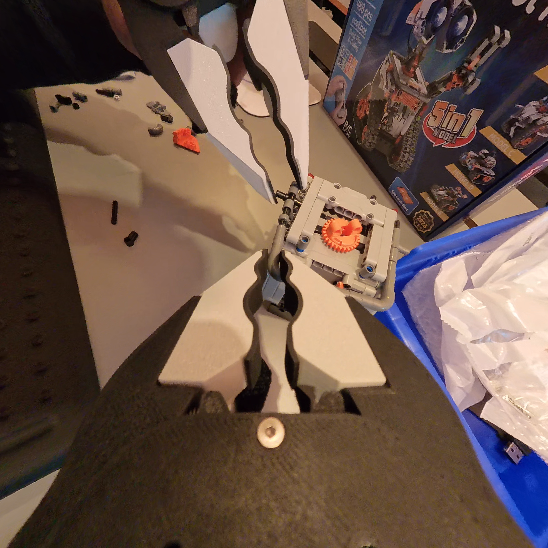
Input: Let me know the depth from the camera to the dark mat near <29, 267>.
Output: 8.0 inches from the camera.
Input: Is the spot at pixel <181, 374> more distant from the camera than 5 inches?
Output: no
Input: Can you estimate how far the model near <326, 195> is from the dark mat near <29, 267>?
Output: Best guess: 10.4 inches.
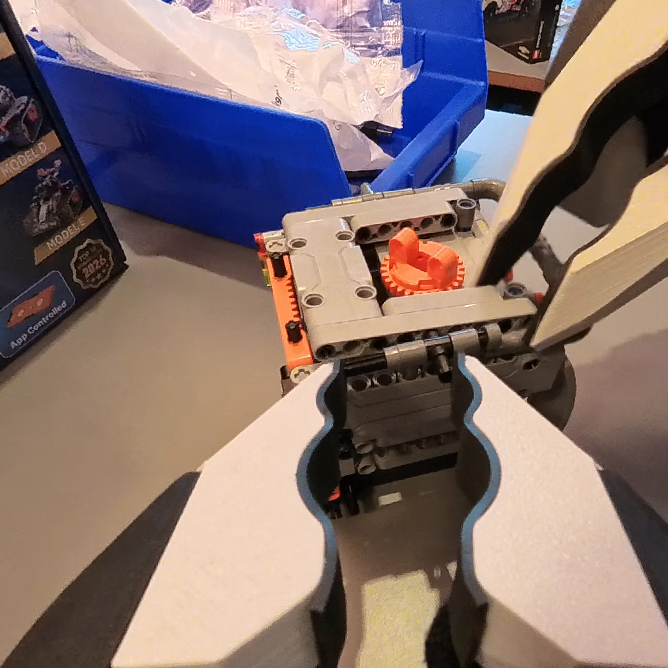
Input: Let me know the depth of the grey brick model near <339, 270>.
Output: 6.9 inches from the camera.
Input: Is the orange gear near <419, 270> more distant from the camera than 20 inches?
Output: no
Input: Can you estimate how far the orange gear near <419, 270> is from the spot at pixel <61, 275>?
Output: Best guess: 9.4 inches.
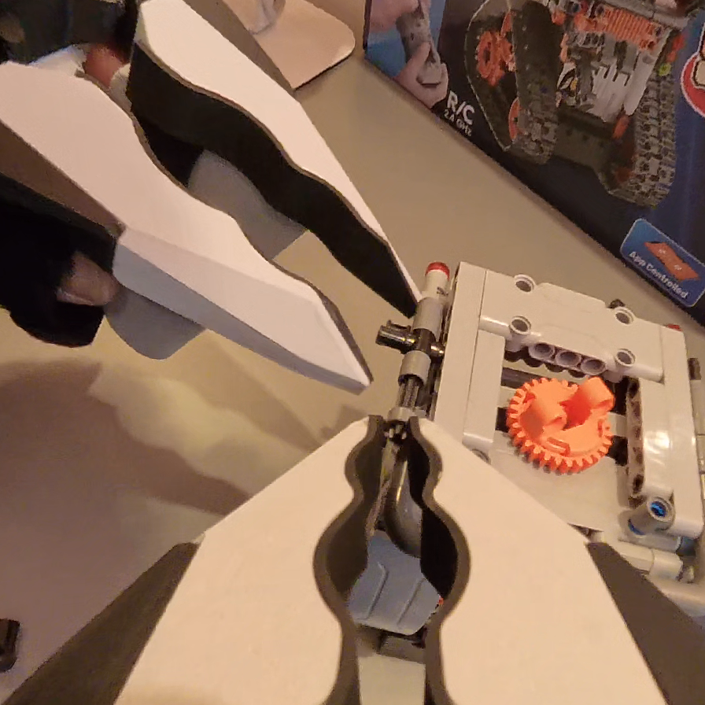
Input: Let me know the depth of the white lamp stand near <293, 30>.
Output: 18.6 inches from the camera.
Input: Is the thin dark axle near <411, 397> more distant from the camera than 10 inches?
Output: no
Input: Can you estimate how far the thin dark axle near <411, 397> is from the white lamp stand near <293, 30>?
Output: Best guess: 15.0 inches.
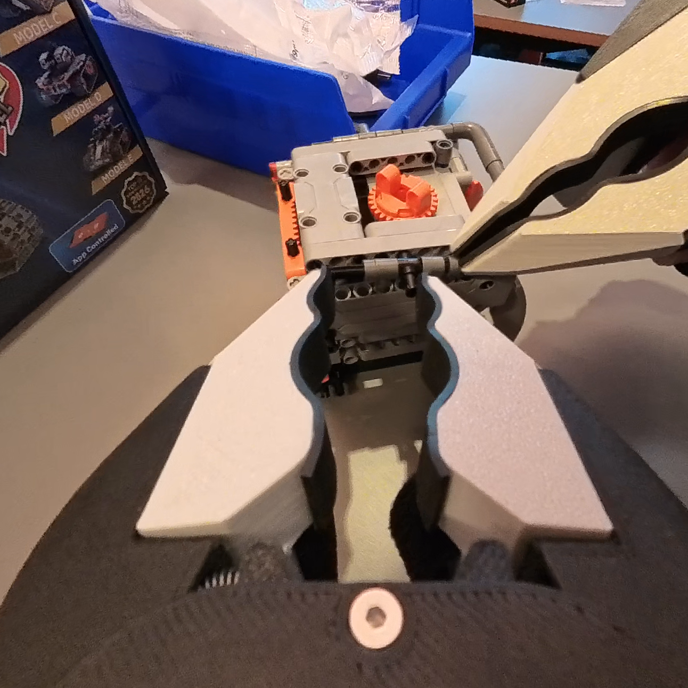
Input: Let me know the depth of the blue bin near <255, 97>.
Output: 10.8 inches from the camera.
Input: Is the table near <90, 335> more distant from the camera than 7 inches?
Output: yes
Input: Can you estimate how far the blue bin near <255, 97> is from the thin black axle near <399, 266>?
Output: Best guess: 7.8 inches.
